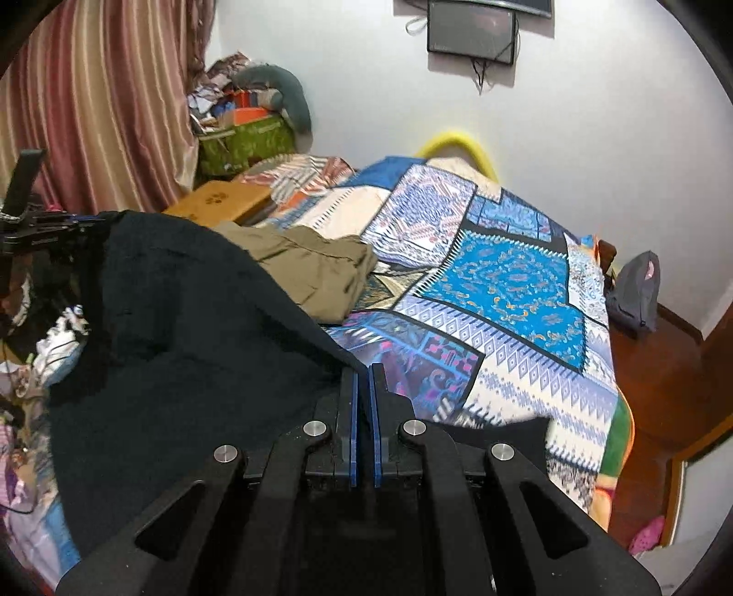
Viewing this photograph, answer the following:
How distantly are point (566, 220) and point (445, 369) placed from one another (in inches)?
55.09

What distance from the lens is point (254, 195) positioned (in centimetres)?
77.8

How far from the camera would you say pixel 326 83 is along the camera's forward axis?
1236 mm

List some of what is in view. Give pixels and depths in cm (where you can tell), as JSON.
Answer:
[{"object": "cluttered green bag", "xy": [247, 142], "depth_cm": 127.6}, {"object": "black pants", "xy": [183, 344]}]

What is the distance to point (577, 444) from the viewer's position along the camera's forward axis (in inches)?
9.38

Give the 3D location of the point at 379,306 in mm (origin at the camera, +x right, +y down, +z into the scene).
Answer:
(26, 2, 364)

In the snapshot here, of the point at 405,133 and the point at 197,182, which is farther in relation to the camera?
the point at 197,182

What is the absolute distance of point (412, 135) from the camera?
1.278m

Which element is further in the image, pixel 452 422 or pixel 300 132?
pixel 300 132

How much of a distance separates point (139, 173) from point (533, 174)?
212.1 centimetres

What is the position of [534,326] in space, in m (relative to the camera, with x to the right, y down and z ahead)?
(0.236, 0.029, 0.328)

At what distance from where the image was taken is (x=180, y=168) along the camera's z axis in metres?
1.323

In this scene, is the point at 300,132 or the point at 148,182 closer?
the point at 148,182

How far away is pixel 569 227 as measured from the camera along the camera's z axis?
3.791 feet

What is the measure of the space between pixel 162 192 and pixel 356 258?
5.110 feet

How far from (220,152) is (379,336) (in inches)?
62.84

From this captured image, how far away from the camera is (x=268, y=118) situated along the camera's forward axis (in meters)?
1.317

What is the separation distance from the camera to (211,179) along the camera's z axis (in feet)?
5.018
